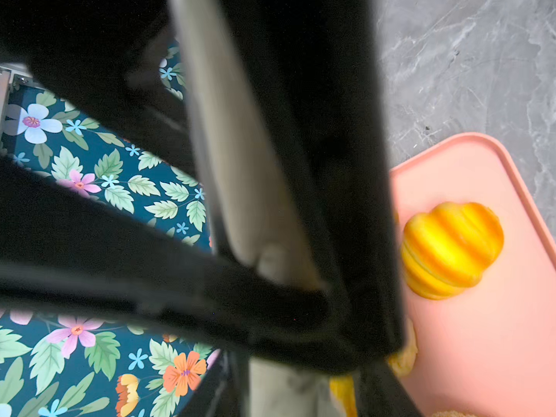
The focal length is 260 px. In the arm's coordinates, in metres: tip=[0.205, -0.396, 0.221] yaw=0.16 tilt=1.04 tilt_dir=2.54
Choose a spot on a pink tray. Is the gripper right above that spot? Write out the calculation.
Pink tray: pixel (516, 357)
Where the gripper would land: (467, 284)
Error right in the image ≈ 0.018 m
Error up in the image ≈ -0.053 m
Image right, in the arm's axes = (cos(yaw), sin(yaw)) = (cos(0.16), sin(0.16)) = (0.987, 0.159)
Image up, in the arm's axes = (-sin(yaw), cos(yaw)) = (-0.159, 0.987)
Move = error right × image right + error up × image up = 0.018 × (0.987, 0.159) + (-0.053) × (-0.159, 0.987) = (0.026, -0.049) m
New position = tip + move = (0.205, -0.396) + (0.026, -0.049) = (0.231, -0.445) m
Length of the move = √(0.026² + (-0.049)²) = 0.055 m
Lined up (within 0.02 m)? 0.055 ≥ 0.02, so no
